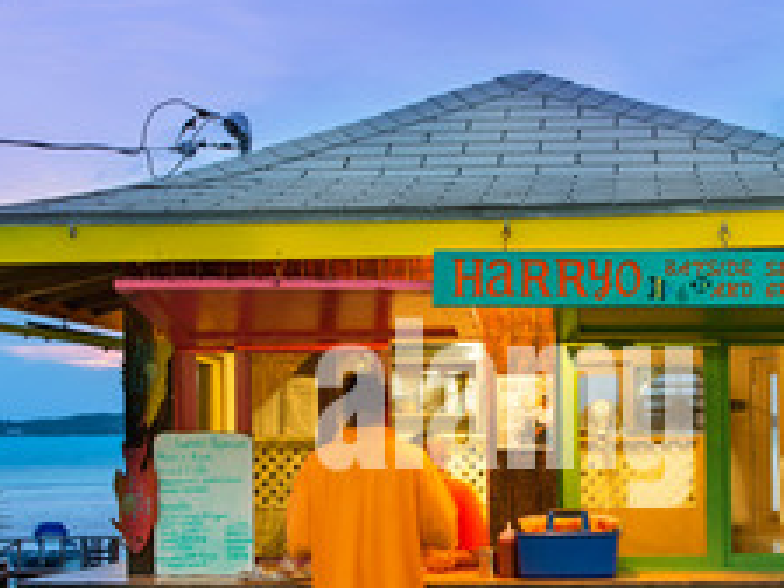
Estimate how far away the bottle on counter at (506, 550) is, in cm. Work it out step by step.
Edges: (506, 522), (507, 578)
True size ~ 24.8 cm
Apparent size = sqrt((507 - 506)**2 + (578 - 522)**2) = 56 px
Focal length ~ 1520 px
Depth = focal length * true size / apparent size = 1520 * 24.8 / 56 = 673.1 cm
